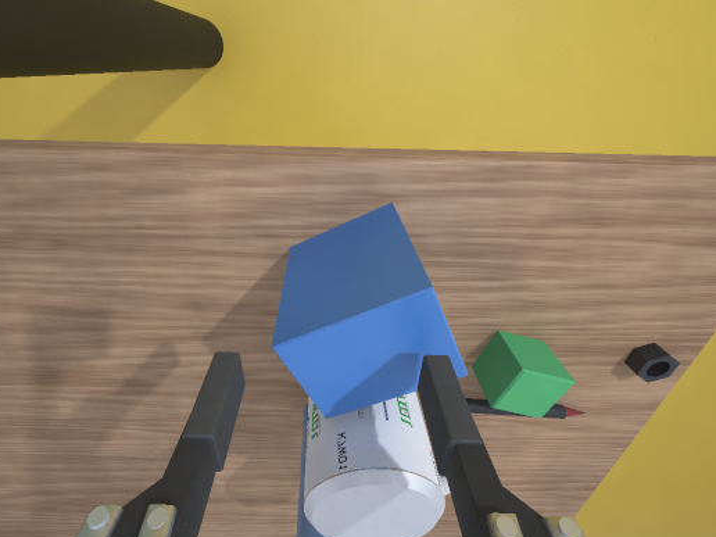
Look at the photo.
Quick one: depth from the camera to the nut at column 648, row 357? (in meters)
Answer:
The nut at column 648, row 357 sits about 0.286 m away.
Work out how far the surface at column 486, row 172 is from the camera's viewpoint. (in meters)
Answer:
0.209 m.
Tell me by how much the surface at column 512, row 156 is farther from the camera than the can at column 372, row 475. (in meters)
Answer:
It's 0.071 m deeper.
